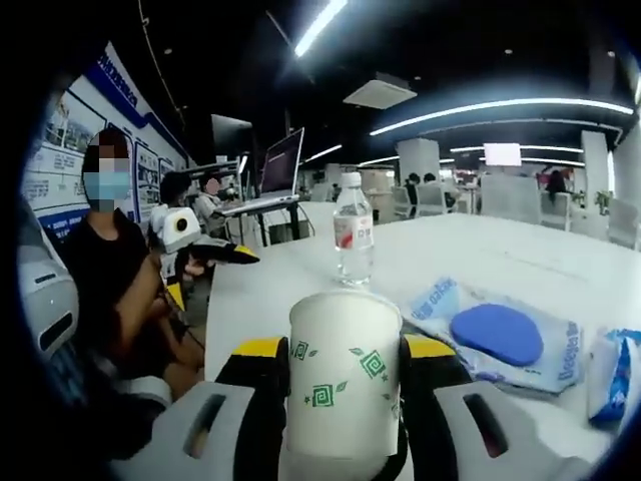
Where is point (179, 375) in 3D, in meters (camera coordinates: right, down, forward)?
(-0.467, 0.381, 0.398)

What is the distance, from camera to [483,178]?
1141 mm

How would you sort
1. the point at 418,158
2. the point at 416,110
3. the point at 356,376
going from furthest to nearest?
the point at 418,158
the point at 416,110
the point at 356,376

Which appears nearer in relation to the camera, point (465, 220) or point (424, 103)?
point (465, 220)

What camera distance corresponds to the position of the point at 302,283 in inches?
14.38

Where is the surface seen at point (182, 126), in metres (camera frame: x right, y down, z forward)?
(-3.155, -2.375, 2.902)

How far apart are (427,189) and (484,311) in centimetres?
299.1

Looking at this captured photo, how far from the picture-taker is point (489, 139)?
3724 mm

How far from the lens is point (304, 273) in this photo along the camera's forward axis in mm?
412

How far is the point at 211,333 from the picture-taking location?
222 mm

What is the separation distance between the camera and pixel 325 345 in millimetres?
92

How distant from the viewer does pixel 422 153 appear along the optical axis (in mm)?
4892

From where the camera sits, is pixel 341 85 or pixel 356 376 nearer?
pixel 356 376

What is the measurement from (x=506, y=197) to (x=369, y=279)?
1318 mm

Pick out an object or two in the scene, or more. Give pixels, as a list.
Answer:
- crumpled blue-and-clear bag [609, 373]

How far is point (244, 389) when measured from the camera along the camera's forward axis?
2.23 inches

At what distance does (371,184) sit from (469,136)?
2.964 m

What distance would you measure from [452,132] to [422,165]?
4.349 feet
